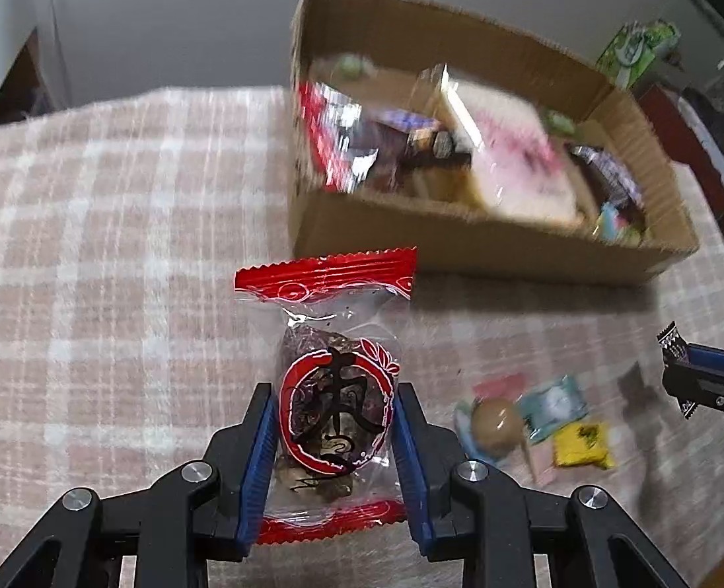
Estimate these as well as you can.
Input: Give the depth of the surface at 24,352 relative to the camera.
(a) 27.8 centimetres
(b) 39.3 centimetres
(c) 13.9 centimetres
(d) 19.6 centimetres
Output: c
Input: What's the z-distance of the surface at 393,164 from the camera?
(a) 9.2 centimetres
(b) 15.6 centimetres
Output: b
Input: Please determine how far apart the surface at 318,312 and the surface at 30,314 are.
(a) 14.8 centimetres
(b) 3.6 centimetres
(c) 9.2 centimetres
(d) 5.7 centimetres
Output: a
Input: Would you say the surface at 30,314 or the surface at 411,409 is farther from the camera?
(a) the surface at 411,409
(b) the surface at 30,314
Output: b
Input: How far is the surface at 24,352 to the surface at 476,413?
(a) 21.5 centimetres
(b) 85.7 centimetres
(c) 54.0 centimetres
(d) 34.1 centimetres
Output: a
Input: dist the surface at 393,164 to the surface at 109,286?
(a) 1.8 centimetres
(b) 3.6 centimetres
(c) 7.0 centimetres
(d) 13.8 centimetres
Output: d
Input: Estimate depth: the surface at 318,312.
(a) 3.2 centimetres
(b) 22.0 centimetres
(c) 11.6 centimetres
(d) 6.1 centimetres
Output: c
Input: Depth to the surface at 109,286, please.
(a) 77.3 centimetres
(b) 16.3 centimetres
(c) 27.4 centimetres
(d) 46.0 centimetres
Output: b
